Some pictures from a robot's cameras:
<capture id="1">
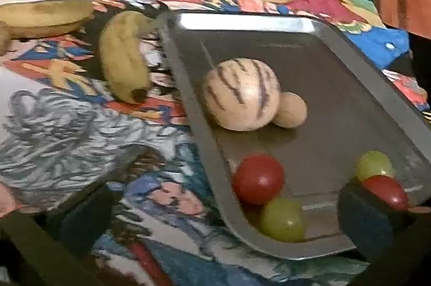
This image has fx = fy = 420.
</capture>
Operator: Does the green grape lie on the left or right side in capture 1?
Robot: Right
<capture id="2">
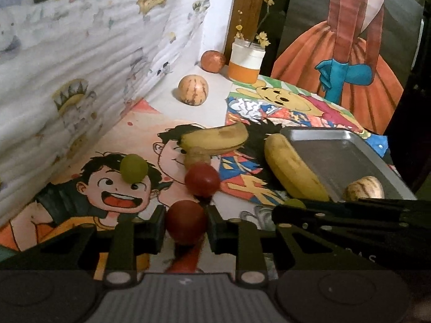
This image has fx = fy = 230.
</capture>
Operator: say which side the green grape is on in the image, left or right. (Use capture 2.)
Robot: Left
